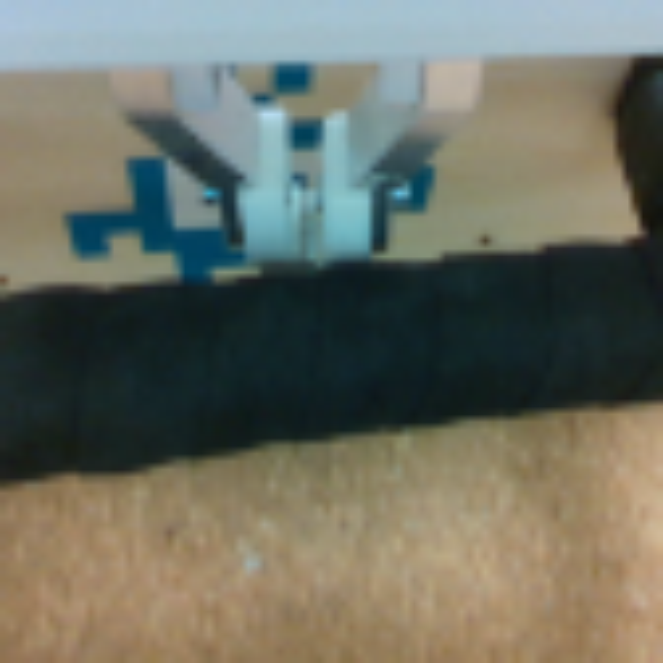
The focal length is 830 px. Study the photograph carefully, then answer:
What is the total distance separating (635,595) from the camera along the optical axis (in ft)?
0.915

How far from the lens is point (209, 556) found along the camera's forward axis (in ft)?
0.892

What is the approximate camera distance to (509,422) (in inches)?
11.74

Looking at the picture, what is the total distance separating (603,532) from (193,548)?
0.456ft

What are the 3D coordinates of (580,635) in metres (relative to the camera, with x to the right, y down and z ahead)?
(0.078, 0.098, 0.272)

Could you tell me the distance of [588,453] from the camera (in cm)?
29.7

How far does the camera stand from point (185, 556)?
271 mm

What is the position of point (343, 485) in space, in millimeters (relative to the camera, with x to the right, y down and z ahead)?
(1, 52, 284)

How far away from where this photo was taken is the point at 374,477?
0.286m

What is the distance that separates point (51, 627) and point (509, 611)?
0.145 metres

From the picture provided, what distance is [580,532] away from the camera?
0.939 feet

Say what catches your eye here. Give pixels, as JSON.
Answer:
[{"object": "thick black ribbed band", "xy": [335, 367]}]

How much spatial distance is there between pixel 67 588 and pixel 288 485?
7.7 centimetres

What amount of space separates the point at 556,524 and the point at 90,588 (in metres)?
0.155

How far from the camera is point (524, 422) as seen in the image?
299 mm
